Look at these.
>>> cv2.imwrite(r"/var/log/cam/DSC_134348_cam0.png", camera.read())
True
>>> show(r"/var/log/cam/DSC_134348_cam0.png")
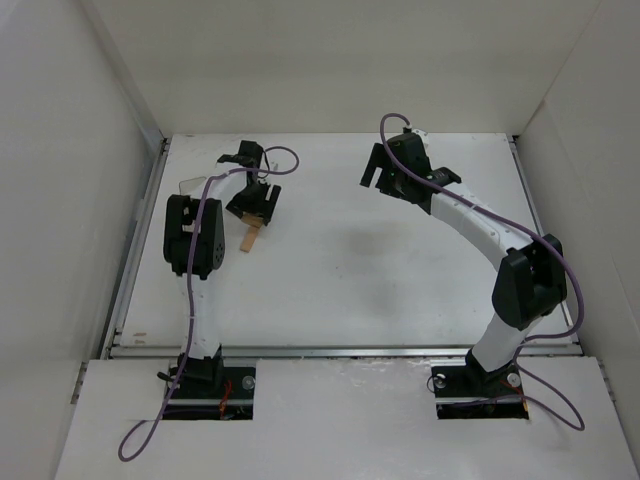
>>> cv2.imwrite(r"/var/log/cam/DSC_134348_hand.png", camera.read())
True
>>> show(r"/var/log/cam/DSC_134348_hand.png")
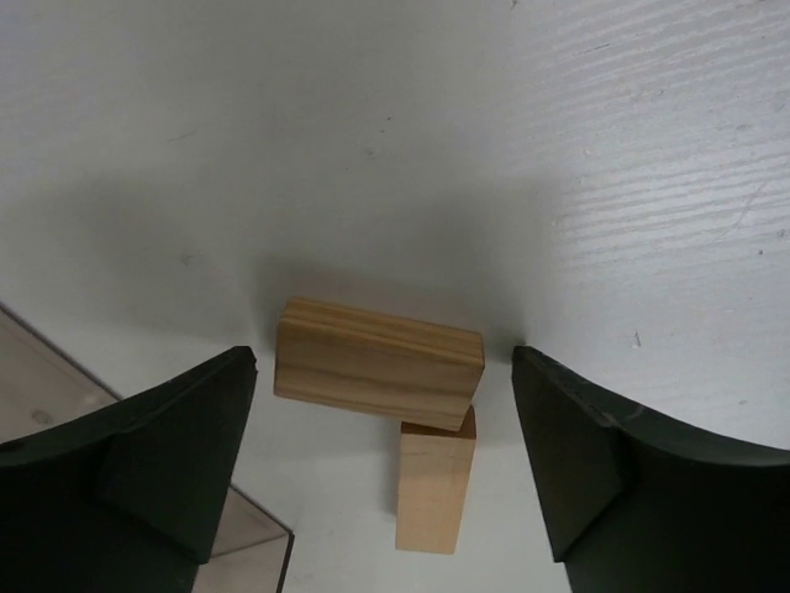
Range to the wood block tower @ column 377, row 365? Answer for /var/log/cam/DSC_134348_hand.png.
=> 13.9 cm
